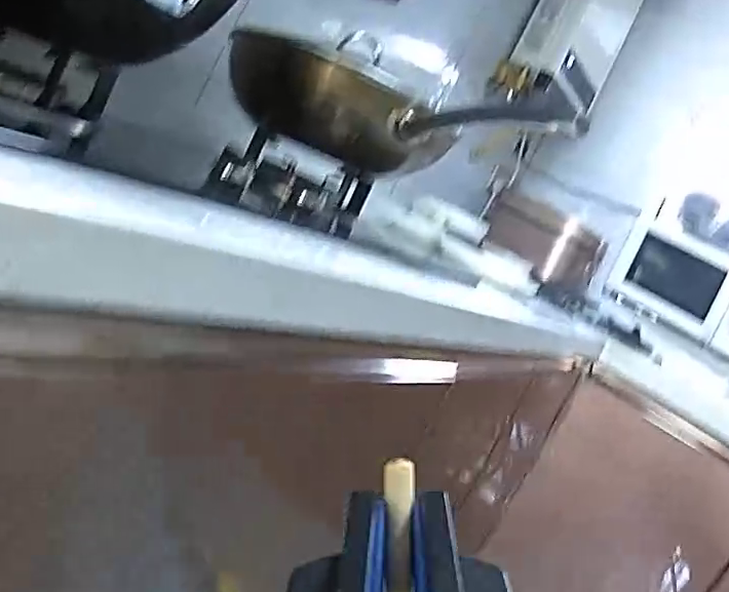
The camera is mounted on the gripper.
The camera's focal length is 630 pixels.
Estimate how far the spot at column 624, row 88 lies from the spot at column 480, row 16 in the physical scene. 60.5 cm
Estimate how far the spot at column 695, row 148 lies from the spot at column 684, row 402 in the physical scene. 88.2 cm
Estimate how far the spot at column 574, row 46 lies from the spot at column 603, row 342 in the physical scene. 75.9 cm
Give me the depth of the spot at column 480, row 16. 133.1 cm
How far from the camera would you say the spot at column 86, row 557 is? 34.6 cm
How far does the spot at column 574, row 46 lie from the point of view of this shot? 140.2 cm
